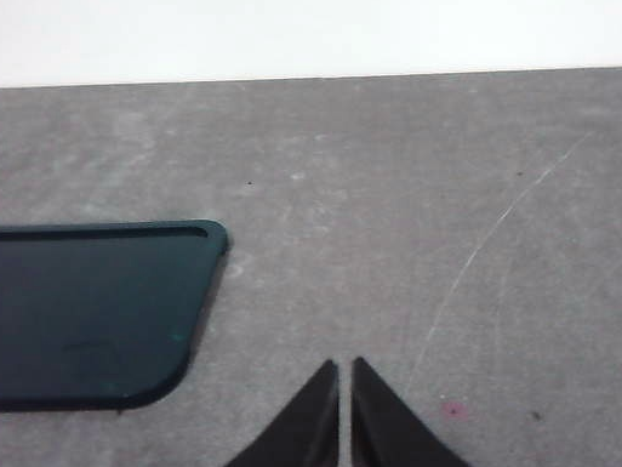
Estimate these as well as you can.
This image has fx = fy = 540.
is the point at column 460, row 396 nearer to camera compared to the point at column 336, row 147 yes
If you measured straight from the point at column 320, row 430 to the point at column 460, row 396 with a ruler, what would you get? 18.7 cm
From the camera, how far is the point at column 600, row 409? 24.4 cm
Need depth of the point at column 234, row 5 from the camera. 64.8 cm
